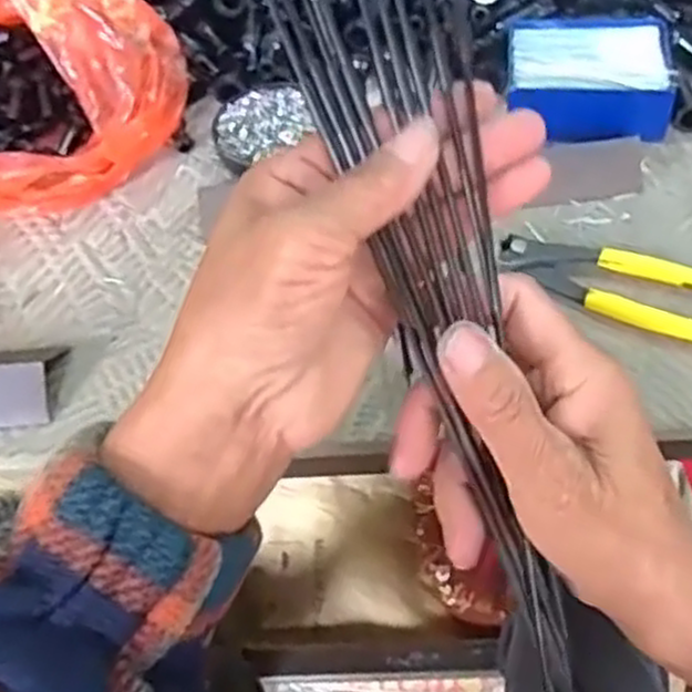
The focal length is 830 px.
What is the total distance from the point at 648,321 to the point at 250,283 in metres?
0.30

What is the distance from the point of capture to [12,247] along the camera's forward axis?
0.57 metres

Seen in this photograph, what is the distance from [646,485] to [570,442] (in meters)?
0.03

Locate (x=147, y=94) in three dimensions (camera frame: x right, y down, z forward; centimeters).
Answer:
(-13.3, -17.4, 56.6)

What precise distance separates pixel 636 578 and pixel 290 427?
11.1 centimetres

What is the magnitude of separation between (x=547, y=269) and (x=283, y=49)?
0.912 feet

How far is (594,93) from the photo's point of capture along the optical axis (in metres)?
0.52

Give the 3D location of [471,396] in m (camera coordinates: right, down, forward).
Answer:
(0.039, 0.014, 0.250)

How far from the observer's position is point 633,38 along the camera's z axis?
2.044 ft

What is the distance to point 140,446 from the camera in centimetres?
23.9

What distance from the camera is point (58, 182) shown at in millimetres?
553

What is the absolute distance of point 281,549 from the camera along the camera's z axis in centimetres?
113.9

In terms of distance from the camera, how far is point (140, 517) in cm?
23.4

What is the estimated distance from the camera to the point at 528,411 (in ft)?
0.81

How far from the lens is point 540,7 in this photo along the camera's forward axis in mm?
572

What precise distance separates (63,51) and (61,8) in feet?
0.09

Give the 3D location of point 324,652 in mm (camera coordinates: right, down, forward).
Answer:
(-20, 362, 1047)
